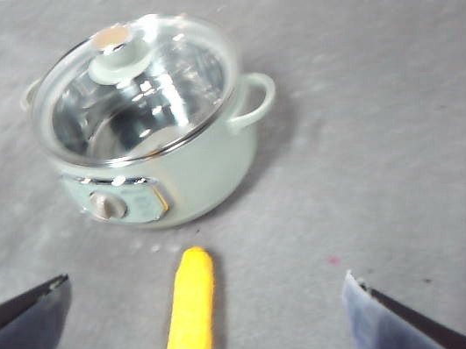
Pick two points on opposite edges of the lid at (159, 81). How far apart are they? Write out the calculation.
Actual size ~ 23.7 cm
Opposite edges: (34, 122), (235, 58)
Apparent size = sqrt((235 - 34)**2 + (122 - 58)**2) = 211 px
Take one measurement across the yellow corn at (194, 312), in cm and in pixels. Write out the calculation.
Actual size ~ 3.8 cm
Opposite edges: (172, 310), (211, 315)
Apparent size = sqrt((211 - 172)**2 + (315 - 310)**2) = 39 px
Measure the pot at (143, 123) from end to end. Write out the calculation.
Actual size ~ 23.4 cm
Opposite edges: (70, 193), (233, 48)
Apparent size = sqrt((233 - 70)**2 + (193 - 48)**2) = 218 px
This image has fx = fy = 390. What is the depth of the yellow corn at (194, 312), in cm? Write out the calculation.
Depth = focal length * actual size / apparent size = 390 * 3.8 / 39 = 38.0 cm
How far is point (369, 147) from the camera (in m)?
0.486
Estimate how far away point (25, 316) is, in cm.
9.9
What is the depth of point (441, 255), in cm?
39.5
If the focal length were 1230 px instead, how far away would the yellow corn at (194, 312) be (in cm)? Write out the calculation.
Depth = focal length * actual size / apparent size = 1230 * 3.8 / 39 = 119.8 cm
